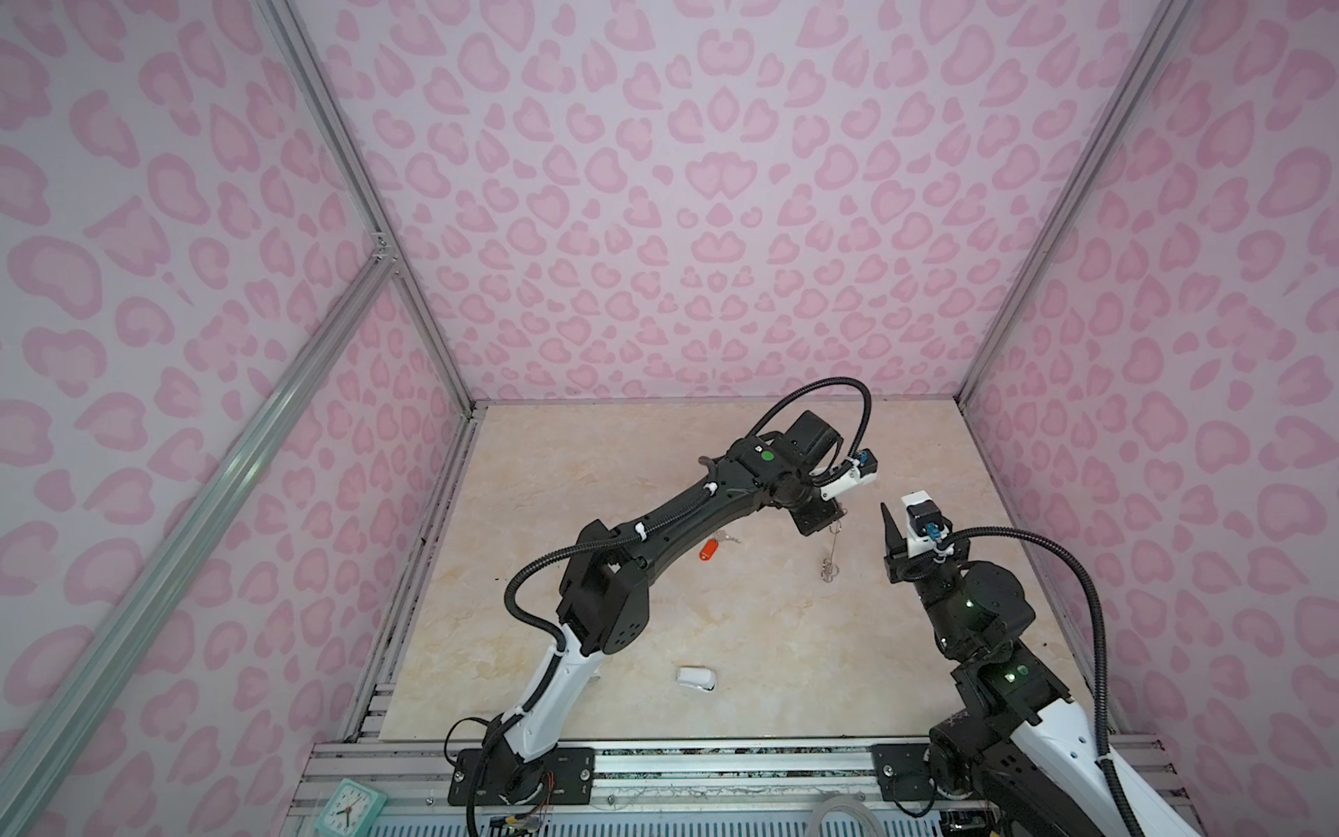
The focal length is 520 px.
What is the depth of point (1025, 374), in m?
1.053
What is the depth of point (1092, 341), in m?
0.889
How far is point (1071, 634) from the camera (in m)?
0.926
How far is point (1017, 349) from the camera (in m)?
1.080
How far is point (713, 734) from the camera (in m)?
0.790
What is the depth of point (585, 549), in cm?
54.9
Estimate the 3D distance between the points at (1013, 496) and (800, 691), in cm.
64.3
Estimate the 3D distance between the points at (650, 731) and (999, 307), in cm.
103.7
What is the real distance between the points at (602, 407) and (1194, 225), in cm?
105.1
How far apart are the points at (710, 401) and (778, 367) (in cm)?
17.3
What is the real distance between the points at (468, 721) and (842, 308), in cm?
97.7
